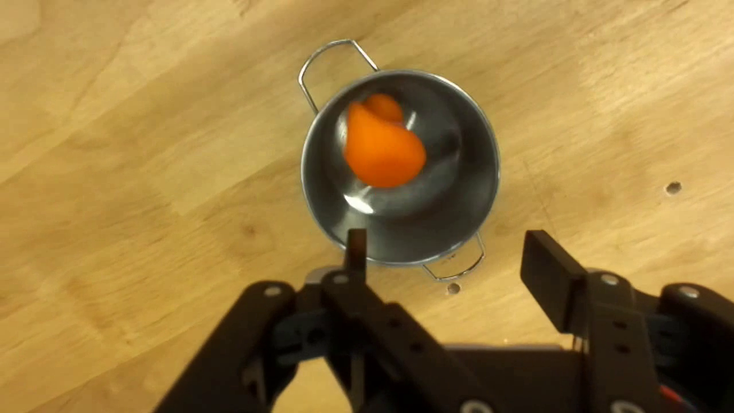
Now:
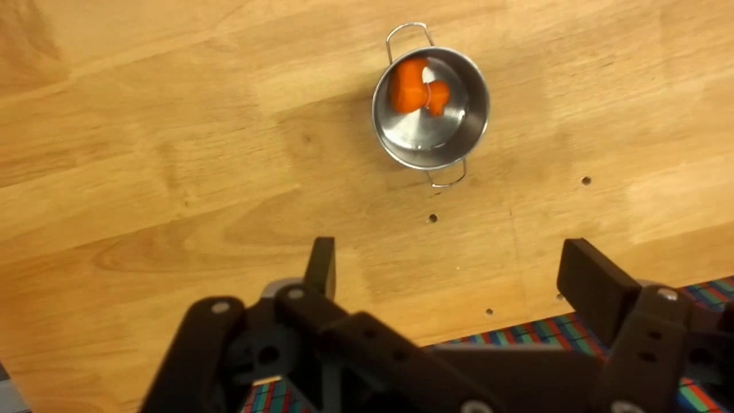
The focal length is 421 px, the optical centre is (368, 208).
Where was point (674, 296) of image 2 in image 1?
on the gripper
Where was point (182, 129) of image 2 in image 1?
[85, 258]
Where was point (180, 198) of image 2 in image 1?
[118, 338]
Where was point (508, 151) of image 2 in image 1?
[541, 176]
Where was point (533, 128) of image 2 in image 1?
[572, 135]
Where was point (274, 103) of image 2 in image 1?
[188, 197]
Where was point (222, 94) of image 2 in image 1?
[117, 204]
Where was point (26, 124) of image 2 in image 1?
out of view
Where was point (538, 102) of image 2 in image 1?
[574, 96]
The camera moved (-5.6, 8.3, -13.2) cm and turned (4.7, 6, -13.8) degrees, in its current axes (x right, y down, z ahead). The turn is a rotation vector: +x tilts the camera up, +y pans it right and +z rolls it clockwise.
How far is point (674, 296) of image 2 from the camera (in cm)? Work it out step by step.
In image 1: it moves with the camera, so can't triangulate
Depth ≈ 11.4 cm
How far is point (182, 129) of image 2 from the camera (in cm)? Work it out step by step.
In image 1: (85, 258)
Lens distortion: small
With the camera's turn undone = (85, 258) rotated by (-4.7, -6, 13.8) degrees = (5, 217)
Shift in x = 5 - 182 = -177 px
Pixels from centre = 5 - 368 = -363 px
Depth = (focal length × move right - pixels from centre × move ahead) / shift = (421 × (-5.6) - (-363) × (-13.2)) / (-177) = (-2357.6 - 4791.6) / (-177) = -7149.2 / (-177) = 40.4 cm
